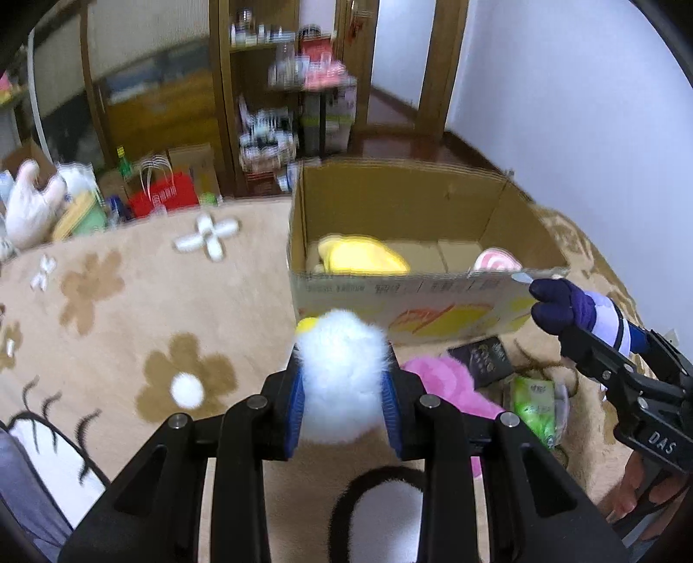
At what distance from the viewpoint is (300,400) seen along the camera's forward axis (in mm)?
86

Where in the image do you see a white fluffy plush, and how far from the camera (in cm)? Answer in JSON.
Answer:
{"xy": [342, 390], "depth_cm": 8.7}

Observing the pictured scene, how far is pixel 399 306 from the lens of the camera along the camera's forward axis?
0.633ft

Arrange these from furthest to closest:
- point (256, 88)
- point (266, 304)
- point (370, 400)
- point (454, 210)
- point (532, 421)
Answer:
1. point (256, 88)
2. point (454, 210)
3. point (266, 304)
4. point (532, 421)
5. point (370, 400)

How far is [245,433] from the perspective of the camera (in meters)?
0.060

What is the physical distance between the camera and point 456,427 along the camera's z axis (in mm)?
62

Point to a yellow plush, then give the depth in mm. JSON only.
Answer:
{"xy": [360, 256], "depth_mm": 246}

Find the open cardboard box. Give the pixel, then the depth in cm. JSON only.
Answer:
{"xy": [390, 282], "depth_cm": 16.7}

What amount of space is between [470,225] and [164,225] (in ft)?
1.459

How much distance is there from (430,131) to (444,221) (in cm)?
195.7

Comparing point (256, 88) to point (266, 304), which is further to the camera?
point (256, 88)

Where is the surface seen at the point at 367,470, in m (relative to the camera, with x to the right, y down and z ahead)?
(0.020, 0.150, 0.174)

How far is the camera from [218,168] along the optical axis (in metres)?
1.151

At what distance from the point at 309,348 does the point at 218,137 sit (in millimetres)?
1320

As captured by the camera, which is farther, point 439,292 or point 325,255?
point 325,255

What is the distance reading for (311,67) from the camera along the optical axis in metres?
0.864

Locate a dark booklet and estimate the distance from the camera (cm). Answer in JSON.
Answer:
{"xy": [481, 360], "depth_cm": 21.6}

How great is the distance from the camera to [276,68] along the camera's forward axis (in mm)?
871

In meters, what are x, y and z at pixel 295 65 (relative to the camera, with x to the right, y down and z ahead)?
(-0.208, -0.949, 0.865)

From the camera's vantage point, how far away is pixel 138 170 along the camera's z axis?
27.59 inches

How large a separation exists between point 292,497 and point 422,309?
183 millimetres

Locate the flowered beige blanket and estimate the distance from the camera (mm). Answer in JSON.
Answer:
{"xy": [130, 312], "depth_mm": 246}
